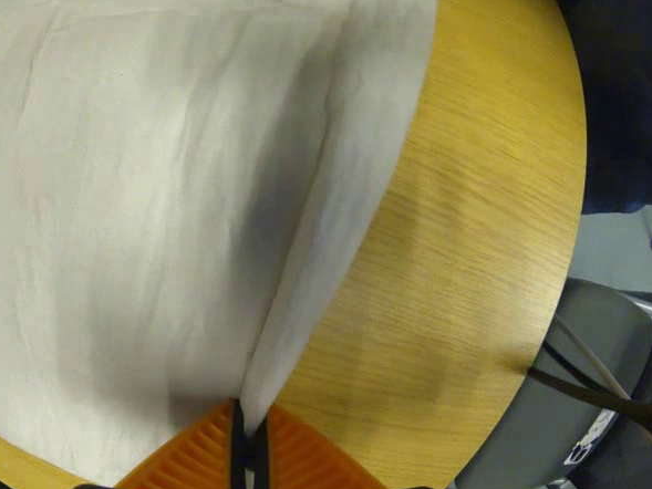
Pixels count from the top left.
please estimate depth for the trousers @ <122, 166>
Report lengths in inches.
4.5

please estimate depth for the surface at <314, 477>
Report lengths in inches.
3.0

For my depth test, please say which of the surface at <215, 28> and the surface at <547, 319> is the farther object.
surface at <547, 319>

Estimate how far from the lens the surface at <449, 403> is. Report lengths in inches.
5.1

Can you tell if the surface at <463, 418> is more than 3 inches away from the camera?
Yes.

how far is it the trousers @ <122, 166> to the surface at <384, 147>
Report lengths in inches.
3.8

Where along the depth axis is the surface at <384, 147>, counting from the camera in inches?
4.8

